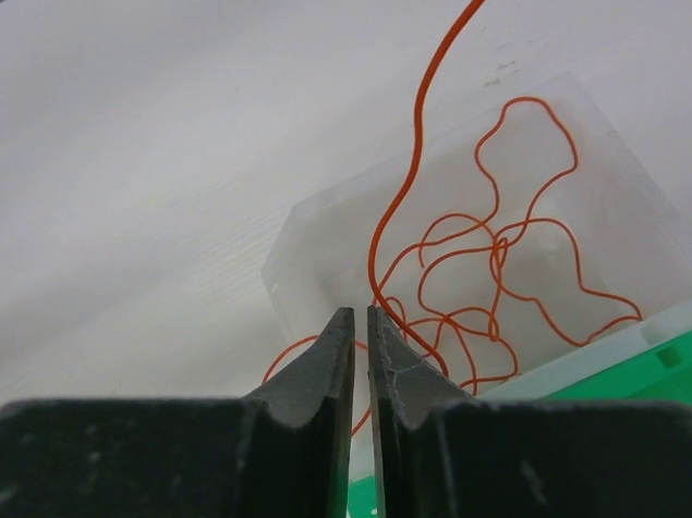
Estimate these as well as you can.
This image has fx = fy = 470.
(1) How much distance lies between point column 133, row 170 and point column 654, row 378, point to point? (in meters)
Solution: About 0.344 metres apart.
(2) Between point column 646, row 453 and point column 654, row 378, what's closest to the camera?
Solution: Pretty sure it's point column 646, row 453.
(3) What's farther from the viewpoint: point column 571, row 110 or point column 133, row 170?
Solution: Point column 133, row 170 lies farther out.
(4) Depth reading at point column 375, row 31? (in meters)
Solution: Maybe 0.337 metres.
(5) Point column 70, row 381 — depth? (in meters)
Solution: Roughly 0.312 metres from the viewpoint.
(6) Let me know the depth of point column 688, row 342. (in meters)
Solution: Its depth is about 0.165 metres.
